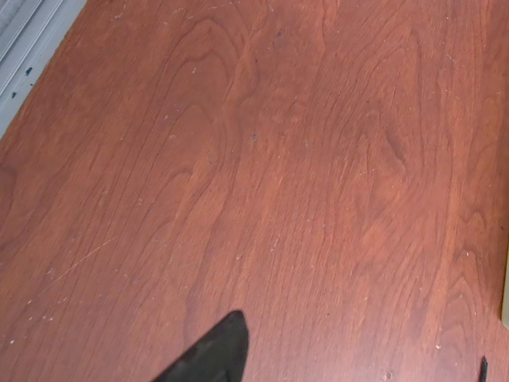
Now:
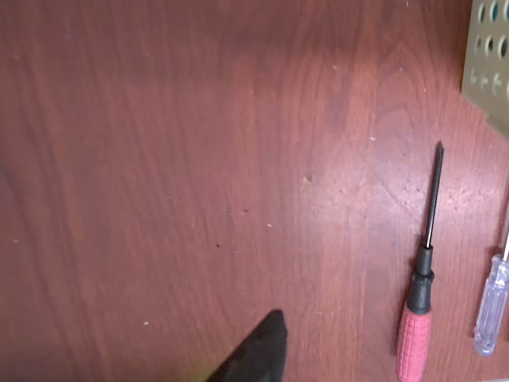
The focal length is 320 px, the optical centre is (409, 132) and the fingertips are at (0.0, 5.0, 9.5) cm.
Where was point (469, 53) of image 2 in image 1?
[508, 292]
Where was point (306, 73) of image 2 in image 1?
[402, 290]
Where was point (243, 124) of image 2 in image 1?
[354, 323]
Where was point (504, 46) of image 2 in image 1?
out of view
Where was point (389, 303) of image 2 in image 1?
out of view
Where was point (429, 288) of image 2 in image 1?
out of view
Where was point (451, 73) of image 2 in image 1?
[493, 303]
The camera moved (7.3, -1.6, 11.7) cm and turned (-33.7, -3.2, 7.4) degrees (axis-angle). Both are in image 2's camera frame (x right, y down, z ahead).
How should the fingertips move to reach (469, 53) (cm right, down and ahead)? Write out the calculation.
Same point in image 1: (508, 292)
Lens distortion: small
With the camera's turn undone = (508, 292) rotated by (33.7, 3.2, -7.4) degrees = (525, 79)
Disparity in x = 525 − 469 = 56 px
Pixels from centre = 525 − 409 = 116 px
Depth = (focal length × move right − pixels from centre × move ahead) / disparity = (320 × 7.3 − 116 × 11.7) / 56 = (2336 − 1357.2) / 56 = 978.8 / 56 = 17.5 cm
Right of the camera ≈ 3.3 cm
Down from the camera ≈ -4.0 cm
Offset = (right, down, depth) − fingertips = (3.3, -4.0, 17.5) − (0.0, 5.0, 9.5) = (3.3, -9.0, 8.0) cm
Between the fingers? no
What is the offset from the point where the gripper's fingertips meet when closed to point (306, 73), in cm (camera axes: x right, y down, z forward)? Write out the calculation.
Same point in image 1: (402, 290)
Lens distortion: small
With the camera's turn undone = (402, 290) rotated by (33.7, 3.2, -7.4) degrees = (427, 89)
Disparity in x = 427 − 306 = 121 px
Pixels from centre = 427 − 409 = 18 px
Depth = (focal length × move right − pixels from centre × move ahead) / disparity = (320 × 7.3 − 18 × 11.7) / 121 = (2336 − 210.6) / 121 = 2125.4 / 121 = 17.6 cm
Right of the camera ≈ -5.7 cm
Down from the camera ≈ -3.0 cm
Offset = (right, down, depth) − fingertips = (-5.7, -3.0, 17.6) − (0.0, 5.0, 9.5) = (-5.7, -8.0, 8.1) cm
Between the fingers? no
